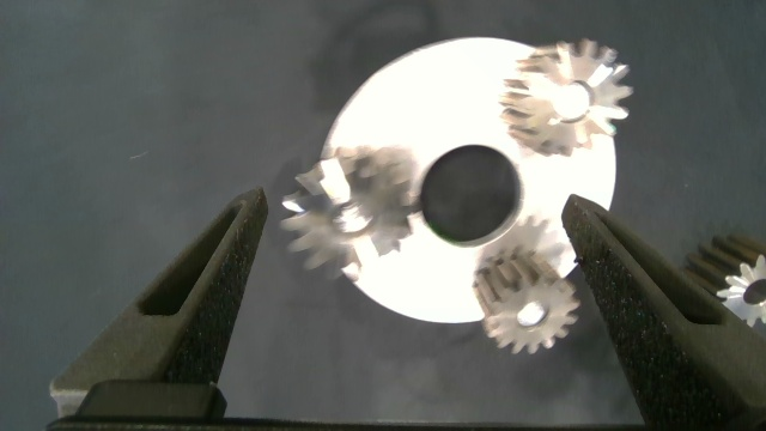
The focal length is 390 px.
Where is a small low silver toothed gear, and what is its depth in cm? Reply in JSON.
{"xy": [350, 204], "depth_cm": 14.5}
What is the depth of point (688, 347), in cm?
7.2
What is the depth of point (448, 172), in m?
0.184
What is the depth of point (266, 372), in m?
0.220
